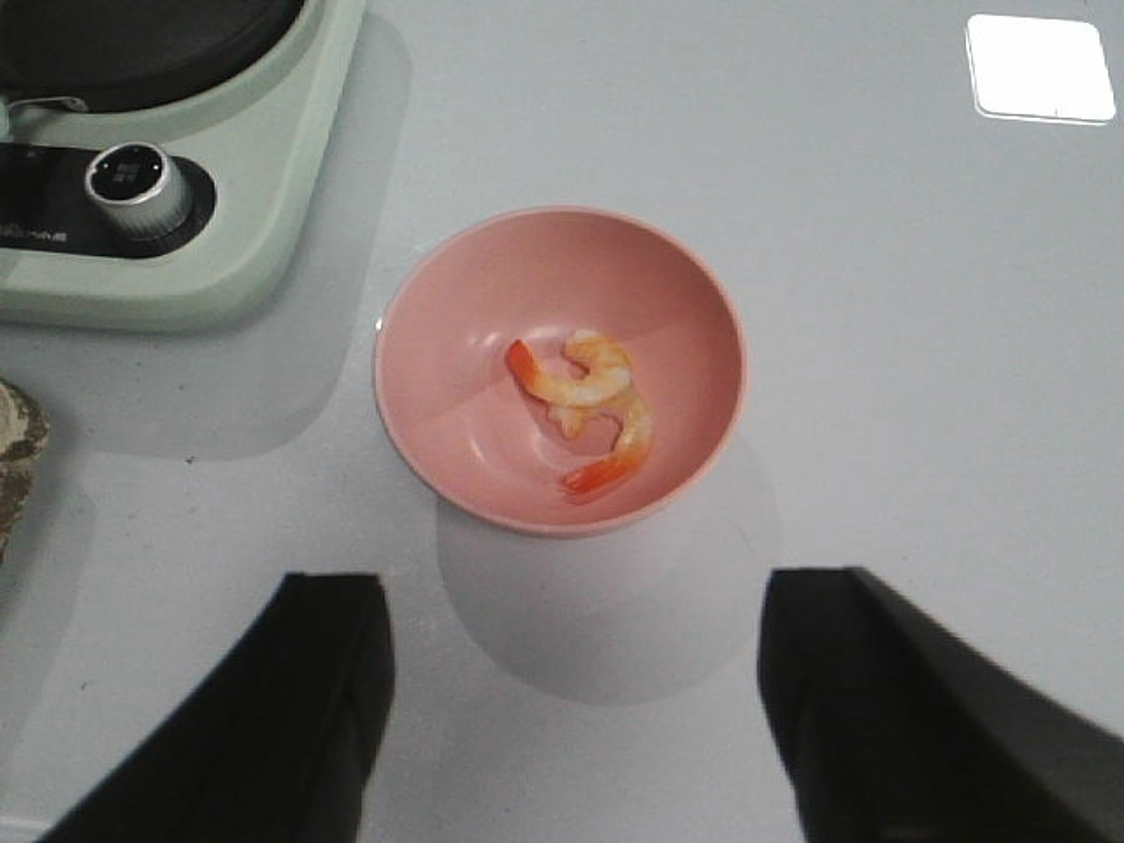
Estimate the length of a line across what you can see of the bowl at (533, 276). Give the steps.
True size: about 13.2 cm
Edges: (413, 271), (707, 467)
Size in the image = sqrt((707 - 413)^2 + (467 - 271)^2) = 353 px
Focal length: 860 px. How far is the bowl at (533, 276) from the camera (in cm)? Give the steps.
Distance from the camera = focal length * true size / size in the image = 860 * 13.2 / 353 = 32.2 cm
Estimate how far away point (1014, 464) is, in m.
0.353
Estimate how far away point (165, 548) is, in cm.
34.2
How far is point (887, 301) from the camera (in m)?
0.389
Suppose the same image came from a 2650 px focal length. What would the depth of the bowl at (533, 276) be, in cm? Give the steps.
Distance from the camera = focal length * true size / size in the image = 2650 * 13.2 / 353 = 99.1 cm
